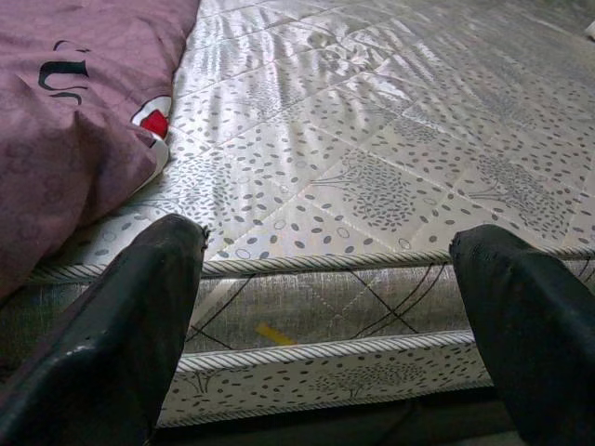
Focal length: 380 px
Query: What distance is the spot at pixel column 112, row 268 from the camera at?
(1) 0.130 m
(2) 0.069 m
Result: 2
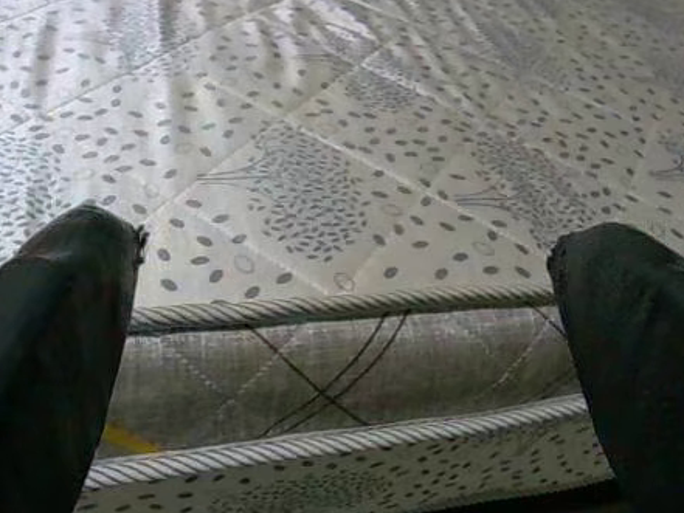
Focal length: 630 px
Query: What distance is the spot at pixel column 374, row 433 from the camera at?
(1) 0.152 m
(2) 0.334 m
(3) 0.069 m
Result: 2
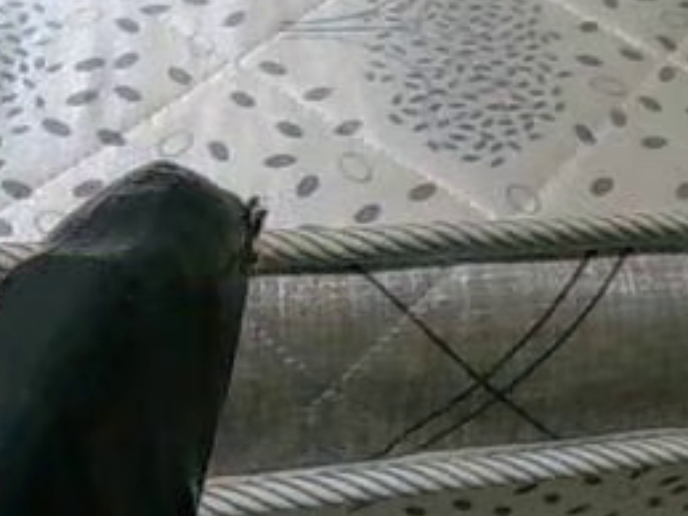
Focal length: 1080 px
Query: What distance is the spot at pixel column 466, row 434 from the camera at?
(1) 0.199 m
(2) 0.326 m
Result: 2
